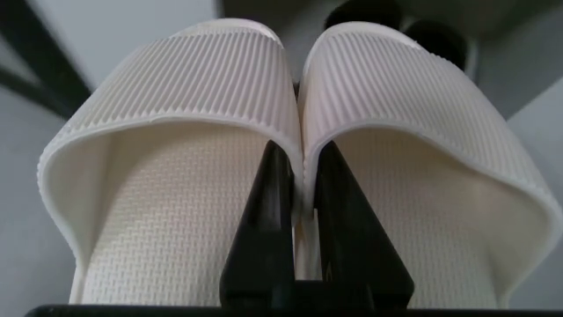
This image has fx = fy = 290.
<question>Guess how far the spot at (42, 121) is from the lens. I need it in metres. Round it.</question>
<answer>0.80 metres</answer>
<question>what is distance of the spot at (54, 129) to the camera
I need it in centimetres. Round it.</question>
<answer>79 centimetres</answer>
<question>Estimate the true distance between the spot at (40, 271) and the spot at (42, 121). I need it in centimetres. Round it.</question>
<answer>42 centimetres</answer>
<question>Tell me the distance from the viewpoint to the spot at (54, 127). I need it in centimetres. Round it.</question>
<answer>79 centimetres</answer>
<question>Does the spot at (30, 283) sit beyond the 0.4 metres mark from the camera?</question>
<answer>Yes</answer>
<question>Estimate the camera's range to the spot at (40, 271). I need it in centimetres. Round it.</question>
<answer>61 centimetres</answer>
